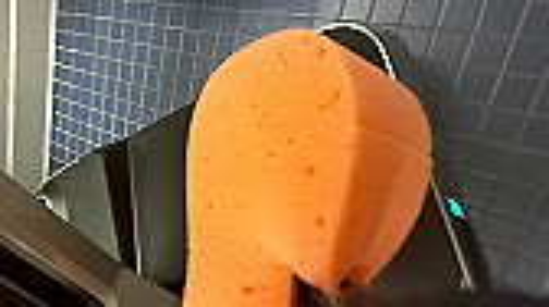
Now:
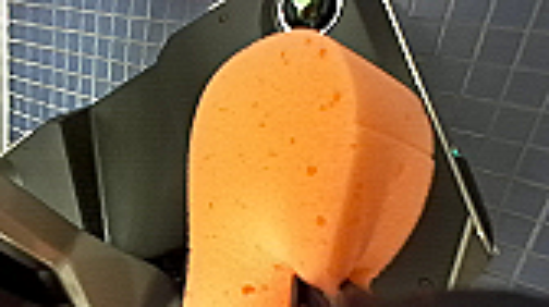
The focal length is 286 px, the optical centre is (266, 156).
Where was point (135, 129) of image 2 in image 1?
[167, 163]
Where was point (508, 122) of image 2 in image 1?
[523, 164]
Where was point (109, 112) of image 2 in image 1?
[144, 145]
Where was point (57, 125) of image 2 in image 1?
[99, 157]
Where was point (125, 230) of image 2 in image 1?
[155, 254]
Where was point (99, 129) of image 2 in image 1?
[135, 160]
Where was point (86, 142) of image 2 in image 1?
[123, 171]
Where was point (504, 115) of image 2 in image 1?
[519, 157]
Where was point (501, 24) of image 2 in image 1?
[516, 70]
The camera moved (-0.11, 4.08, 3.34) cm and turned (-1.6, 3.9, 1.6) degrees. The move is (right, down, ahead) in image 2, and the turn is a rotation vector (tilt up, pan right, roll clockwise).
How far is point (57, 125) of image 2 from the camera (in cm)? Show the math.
In image 1: (99, 157)
Lens distortion: small
Corrected for the turn = (99, 157) rotated by (1.6, -3.9, -1.6) degrees = (72, 154)
Shift in y = 154 - 125 = 29 px
Pixels from centre = 154 - 156 = -2 px
Depth = (focal length × move down - pixels from centre × move ahead) / shift = (286 × 4.08 - (-2) × 3.34) / 29 = (1166.88 - (-6.68)) / 29 = 1173.56 / 29 = 40.5 cm
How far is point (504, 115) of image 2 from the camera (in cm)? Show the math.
In image 1: (519, 157)
Lens distortion: small
Corrected for the turn = (519, 157) rotated by (1.6, -3.9, -1.6) degrees = (486, 143)
Shift in y = 143 - 115 = 28 px
Pixels from centre = 143 - 156 = -13 px
Depth = (focal length × move down - pixels from centre × move ahead) / shift = (286 × 4.08 - (-13) × 3.34) / 28 = (1166.88 - (-43.42)) / 28 = 1210.3 / 28 = 43.2 cm
